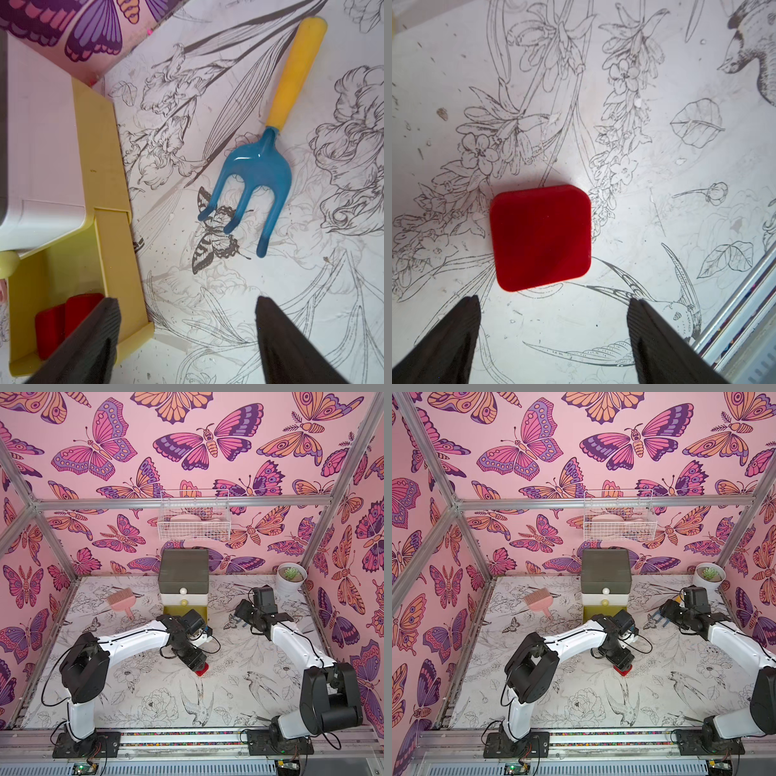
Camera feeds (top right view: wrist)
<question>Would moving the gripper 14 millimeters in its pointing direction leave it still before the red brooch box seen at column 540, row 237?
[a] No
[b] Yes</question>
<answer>b</answer>
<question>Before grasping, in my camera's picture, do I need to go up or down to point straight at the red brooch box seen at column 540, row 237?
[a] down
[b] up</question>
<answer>b</answer>
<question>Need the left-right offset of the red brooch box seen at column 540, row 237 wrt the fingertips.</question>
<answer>Left by 9 millimeters.</answer>
